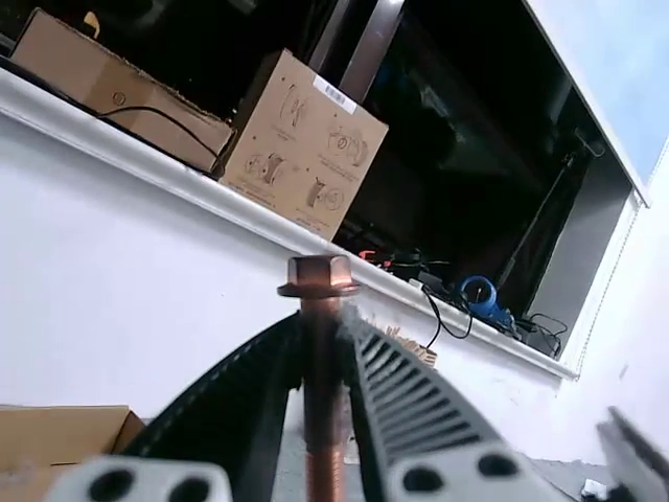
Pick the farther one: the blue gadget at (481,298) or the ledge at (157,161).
blue gadget
